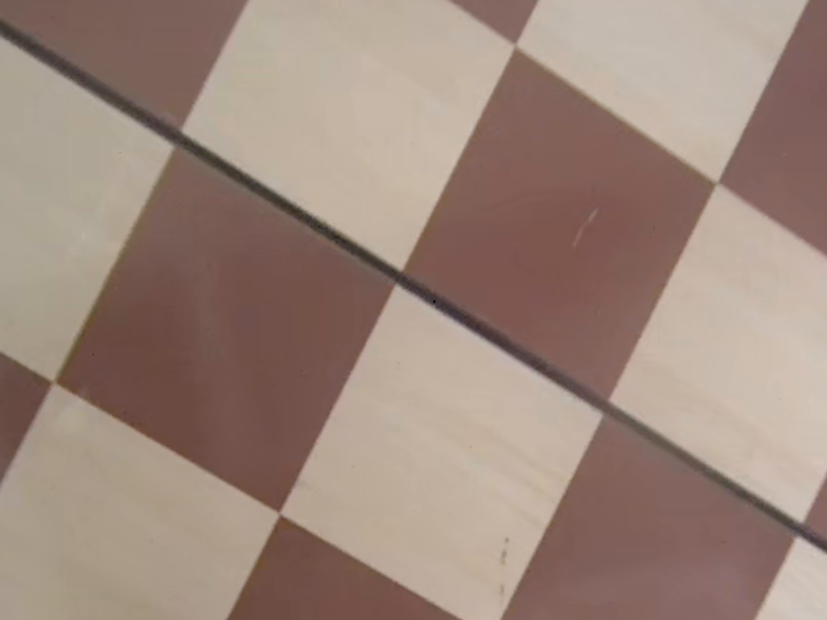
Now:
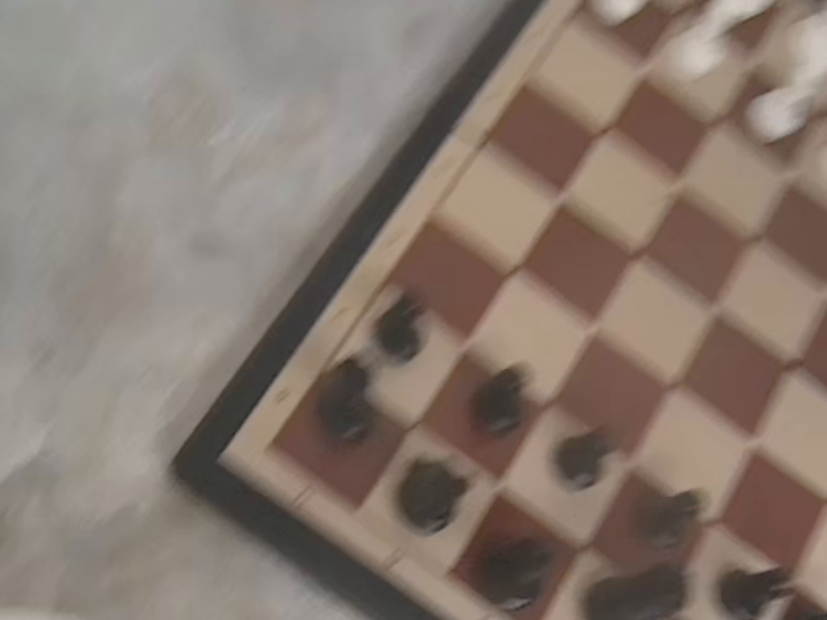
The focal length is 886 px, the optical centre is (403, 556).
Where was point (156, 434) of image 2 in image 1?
out of view
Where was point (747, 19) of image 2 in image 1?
out of view
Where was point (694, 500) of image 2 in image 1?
out of view
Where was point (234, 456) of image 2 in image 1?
out of view
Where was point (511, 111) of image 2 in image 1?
out of view
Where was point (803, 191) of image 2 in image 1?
out of view
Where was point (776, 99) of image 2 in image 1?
out of view
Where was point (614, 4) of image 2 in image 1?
out of view
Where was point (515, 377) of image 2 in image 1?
out of view
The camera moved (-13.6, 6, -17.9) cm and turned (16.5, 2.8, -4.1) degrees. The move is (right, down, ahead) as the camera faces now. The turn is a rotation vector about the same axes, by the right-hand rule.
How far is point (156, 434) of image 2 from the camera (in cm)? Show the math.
In image 1: out of view, so can't triangulate
Estimated depth ~ 27.0 cm
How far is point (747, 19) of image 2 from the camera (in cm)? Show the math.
In image 1: out of view, so can't triangulate
Estimated depth ~ 32.6 cm
